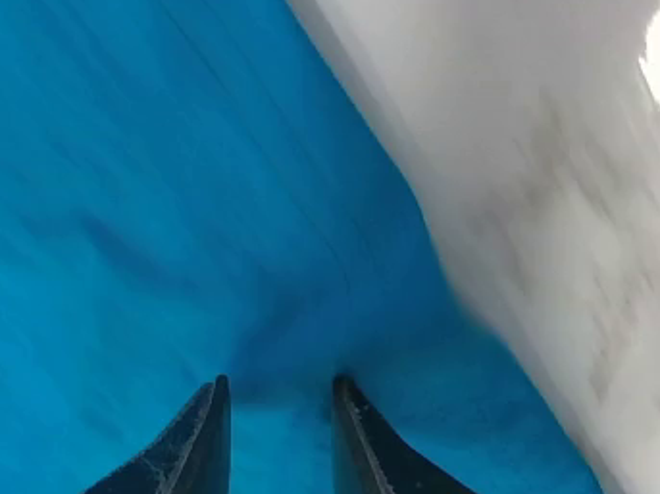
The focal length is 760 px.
### So how far is the surface at (189, 433) from the surface at (166, 248)? Reply in plain English.
About 0.047 m.

### How far is it from the surface at (505, 395) over to the surface at (605, 416)? Reply in plain English.
Roughly 0.018 m.

### Which one is closer to the lens, the surface at (505, 395) or the surface at (189, 433), in this image? Reply in plain English.
The surface at (189, 433) is in front.

### Between the surface at (137, 185) and the surface at (495, 116), how far is it? Reply in plain English.
Somewhere around 0.067 m.

### does the surface at (137, 185) sit further than 0.24 m away from the lens
Return a boolean.
false

### Could you estimate how far the surface at (166, 248) is from the camera? Reply in plain English.
The surface at (166, 248) sits about 0.148 m away.

### How far does the camera sit from the surface at (605, 416)? Reply in plain English.
About 0.138 m from the camera.

### From the camera's point of view, is the surface at (495, 116) more than 0.2 m away? Return a boolean.
false

